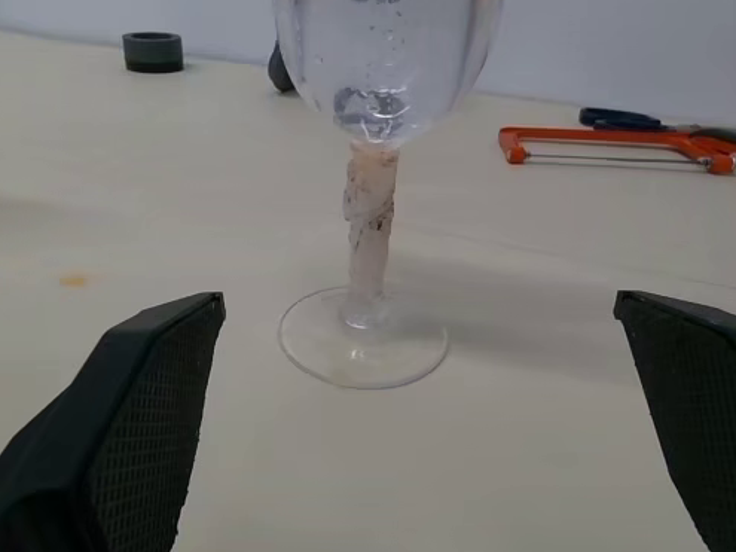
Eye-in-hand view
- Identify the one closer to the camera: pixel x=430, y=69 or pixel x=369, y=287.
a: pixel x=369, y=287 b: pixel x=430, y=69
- b
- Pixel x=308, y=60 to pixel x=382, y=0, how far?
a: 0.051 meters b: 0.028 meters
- b
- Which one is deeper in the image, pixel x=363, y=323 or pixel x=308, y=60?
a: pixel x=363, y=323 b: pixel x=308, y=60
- a
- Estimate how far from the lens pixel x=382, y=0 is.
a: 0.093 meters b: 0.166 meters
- b
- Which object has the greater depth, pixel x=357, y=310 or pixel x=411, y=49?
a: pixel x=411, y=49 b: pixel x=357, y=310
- b
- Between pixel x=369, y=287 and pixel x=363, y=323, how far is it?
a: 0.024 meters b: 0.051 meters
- a
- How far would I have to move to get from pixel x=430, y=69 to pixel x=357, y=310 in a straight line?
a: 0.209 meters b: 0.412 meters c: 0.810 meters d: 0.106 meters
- d
